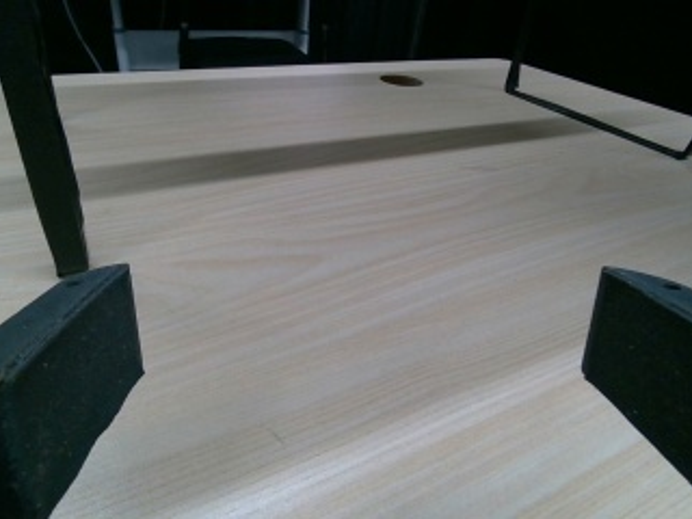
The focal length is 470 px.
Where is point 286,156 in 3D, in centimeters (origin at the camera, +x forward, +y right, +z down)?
(32.2, -4.2, -7.1)

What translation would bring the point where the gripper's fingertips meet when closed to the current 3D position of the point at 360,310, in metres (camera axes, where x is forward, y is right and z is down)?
(0.085, 0.003, 0.014)

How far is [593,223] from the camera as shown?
0.950ft

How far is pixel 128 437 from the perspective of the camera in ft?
0.45

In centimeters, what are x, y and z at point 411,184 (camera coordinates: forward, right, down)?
(30.6, 4.2, -4.8)

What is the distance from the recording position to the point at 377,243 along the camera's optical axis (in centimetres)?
24.4

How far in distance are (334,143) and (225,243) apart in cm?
15.4

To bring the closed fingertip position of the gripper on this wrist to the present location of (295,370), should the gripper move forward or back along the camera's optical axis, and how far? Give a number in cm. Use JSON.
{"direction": "forward", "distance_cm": 5.4}

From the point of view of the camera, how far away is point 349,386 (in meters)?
0.17

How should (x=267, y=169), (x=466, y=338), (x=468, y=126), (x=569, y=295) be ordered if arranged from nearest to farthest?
1. (x=466, y=338)
2. (x=569, y=295)
3. (x=267, y=169)
4. (x=468, y=126)

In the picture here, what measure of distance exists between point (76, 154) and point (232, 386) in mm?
220

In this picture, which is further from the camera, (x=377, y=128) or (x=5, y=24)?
(x=377, y=128)

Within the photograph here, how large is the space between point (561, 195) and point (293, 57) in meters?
1.33

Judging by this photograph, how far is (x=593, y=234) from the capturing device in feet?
0.91

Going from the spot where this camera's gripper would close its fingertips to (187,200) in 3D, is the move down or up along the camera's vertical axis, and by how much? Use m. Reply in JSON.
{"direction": "up", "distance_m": 0.041}

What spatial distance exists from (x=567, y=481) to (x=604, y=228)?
7.30 inches

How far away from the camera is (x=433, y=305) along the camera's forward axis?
20.8 centimetres

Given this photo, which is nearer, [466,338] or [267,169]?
[466,338]

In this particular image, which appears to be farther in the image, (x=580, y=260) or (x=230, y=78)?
(x=230, y=78)

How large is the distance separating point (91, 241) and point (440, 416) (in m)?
0.17

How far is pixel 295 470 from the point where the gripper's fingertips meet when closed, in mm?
61

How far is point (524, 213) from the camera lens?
0.29 metres

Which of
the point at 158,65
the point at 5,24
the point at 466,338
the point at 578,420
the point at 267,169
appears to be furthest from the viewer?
the point at 158,65

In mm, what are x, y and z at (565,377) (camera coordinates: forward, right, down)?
(182, 82, 44)

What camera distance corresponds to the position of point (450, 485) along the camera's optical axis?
13.9cm

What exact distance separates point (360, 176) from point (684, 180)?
9.83 inches

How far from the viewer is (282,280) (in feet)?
0.69
